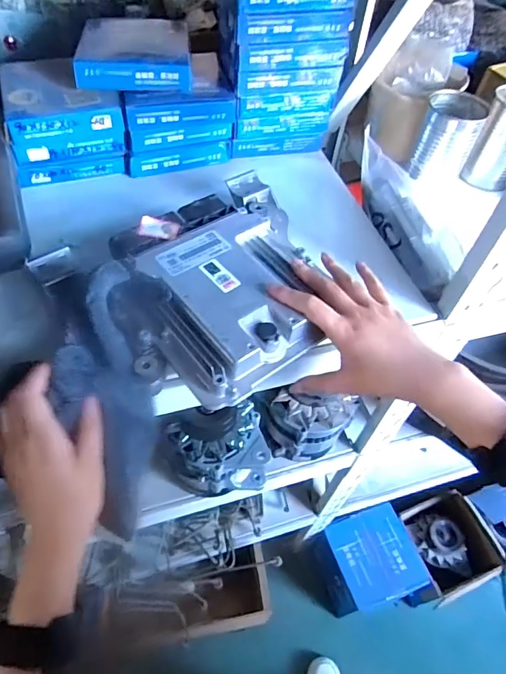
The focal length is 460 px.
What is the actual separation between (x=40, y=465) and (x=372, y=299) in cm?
30.6

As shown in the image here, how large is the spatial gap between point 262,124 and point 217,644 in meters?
1.17

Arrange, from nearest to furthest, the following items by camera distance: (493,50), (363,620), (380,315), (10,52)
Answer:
1. (380,315)
2. (10,52)
3. (493,50)
4. (363,620)

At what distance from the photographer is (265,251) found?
1.519 feet

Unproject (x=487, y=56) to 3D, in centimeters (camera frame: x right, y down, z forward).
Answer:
(36.5, -43.7, 72.2)

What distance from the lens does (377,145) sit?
0.65m

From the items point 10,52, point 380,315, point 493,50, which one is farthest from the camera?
point 493,50

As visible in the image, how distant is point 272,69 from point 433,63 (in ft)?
0.72

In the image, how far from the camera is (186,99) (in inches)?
21.81

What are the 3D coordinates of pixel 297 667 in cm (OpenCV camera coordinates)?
(11.6, 85.9, 121.8)

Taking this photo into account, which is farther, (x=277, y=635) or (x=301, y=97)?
(x=277, y=635)

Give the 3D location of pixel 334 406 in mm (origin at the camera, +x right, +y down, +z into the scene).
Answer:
(118, 100, 671)

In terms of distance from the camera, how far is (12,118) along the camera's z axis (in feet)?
1.69

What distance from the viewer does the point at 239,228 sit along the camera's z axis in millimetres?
470

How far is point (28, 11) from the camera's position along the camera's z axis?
24.74 inches

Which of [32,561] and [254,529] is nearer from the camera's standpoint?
[32,561]

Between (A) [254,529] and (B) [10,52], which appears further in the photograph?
(A) [254,529]

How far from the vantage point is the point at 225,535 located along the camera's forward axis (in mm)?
1001

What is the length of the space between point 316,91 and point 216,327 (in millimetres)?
374

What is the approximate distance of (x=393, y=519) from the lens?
1.26m

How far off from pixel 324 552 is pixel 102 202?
1.14 m

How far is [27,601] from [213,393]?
7.76 inches

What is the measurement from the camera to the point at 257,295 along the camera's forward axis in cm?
41.4
